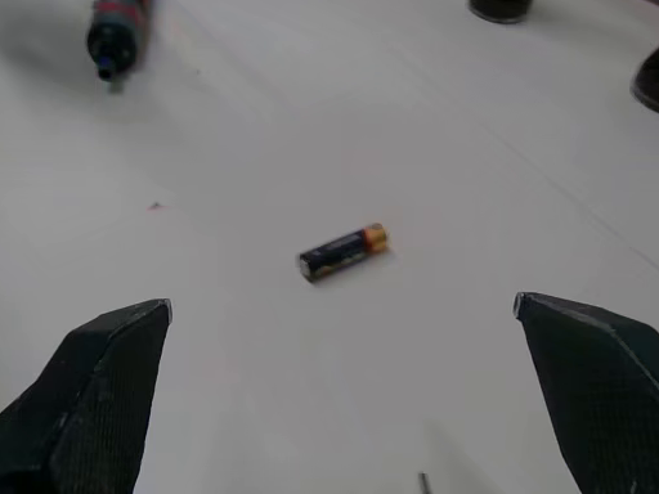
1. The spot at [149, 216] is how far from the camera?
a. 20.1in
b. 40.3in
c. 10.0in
c. 10.0in
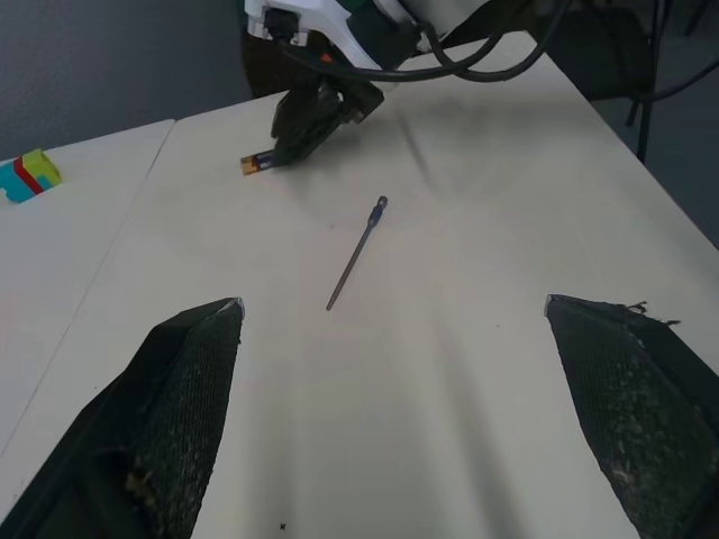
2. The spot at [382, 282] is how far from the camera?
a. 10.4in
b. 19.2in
a. 10.4in
